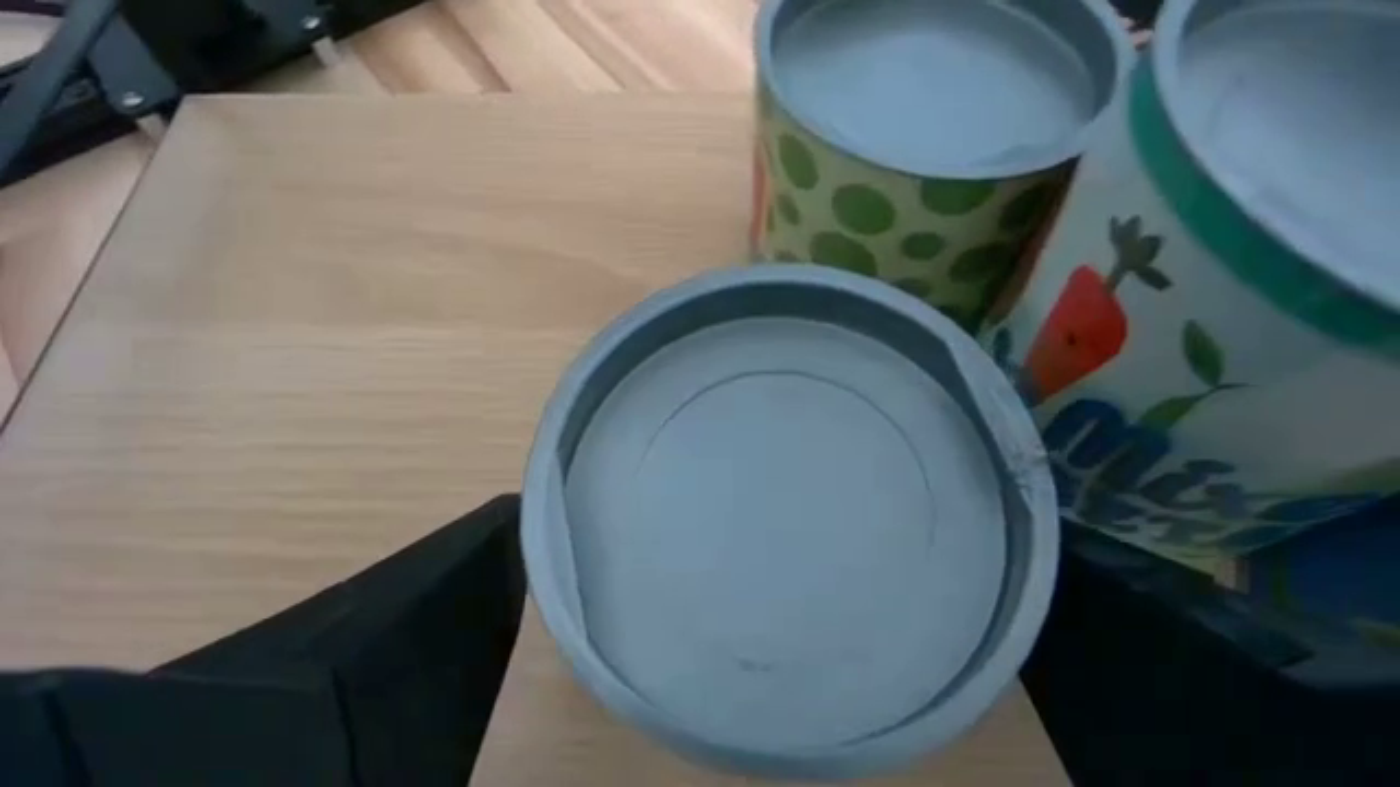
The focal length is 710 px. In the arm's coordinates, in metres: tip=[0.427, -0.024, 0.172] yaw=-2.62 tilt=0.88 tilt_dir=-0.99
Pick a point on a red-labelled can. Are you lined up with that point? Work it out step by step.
Red-labelled can: pixel (790, 525)
Where the gripper would land if it went straight down: (762, 517)
Offset right in the image ≈ 0.004 m
Offset up in the image ≈ -0.008 m
Image right, in the arm's axes = (cos(yaw), sin(yaw)) = (cos(-2.62), sin(-2.62)) = (-0.867, -0.498)
Image up, in the arm's axes = (-sin(yaw), cos(yaw)) = (0.498, -0.867)
Move = offset right × image right + offset up × image up = 0.004 × (-0.867, -0.498) + (-0.008) × (0.498, -0.867) = (-0.007, 0.005) m
New position = tip + move = (0.427, -0.024) + (-0.007, 0.005) = (0.420, -0.019) m
Distance to move = √((-0.007)² + 0.005²) = 0.009 m
Lined up (within 0.02 m)? 0.009 < 0.02, so yes
